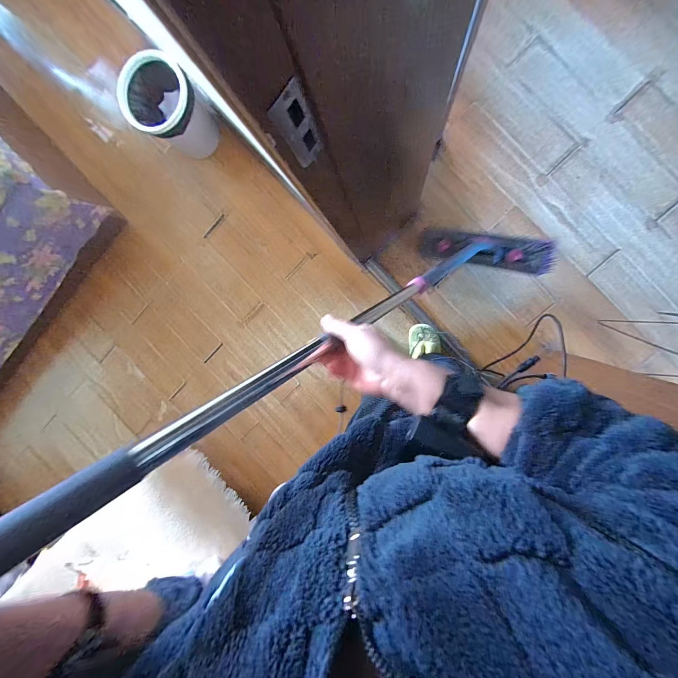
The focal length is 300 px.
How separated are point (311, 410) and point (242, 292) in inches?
26.10

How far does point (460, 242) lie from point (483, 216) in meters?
0.159

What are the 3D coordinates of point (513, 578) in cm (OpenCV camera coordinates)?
(7.3, 10.0, 12.4)

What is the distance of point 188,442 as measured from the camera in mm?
247

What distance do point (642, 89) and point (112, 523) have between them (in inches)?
106.77

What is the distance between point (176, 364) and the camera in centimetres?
152.5

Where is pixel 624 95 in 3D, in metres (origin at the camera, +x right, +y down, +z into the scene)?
(1.097, -0.934, 1.140)

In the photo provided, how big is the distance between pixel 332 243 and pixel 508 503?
127.7 cm

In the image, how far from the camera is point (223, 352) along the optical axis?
1500mm

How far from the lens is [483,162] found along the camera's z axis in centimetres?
124.0

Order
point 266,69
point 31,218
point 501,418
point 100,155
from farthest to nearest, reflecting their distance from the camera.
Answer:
point 100,155 > point 31,218 > point 266,69 > point 501,418

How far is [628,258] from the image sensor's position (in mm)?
1212

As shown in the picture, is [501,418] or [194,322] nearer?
[501,418]

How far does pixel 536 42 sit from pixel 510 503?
1689mm

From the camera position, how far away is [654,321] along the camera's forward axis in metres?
1.236

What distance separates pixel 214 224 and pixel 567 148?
4.986 ft

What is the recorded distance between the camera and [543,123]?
117.4 cm

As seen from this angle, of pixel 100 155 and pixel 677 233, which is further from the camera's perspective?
pixel 100 155

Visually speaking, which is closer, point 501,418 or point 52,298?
point 501,418

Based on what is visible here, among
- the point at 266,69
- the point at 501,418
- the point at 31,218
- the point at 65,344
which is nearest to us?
the point at 501,418

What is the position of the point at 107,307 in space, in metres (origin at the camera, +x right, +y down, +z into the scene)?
(-1.205, -0.163, 1.541)

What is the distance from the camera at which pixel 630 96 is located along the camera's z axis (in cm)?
114.2

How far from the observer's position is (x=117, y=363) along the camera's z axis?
1582 millimetres
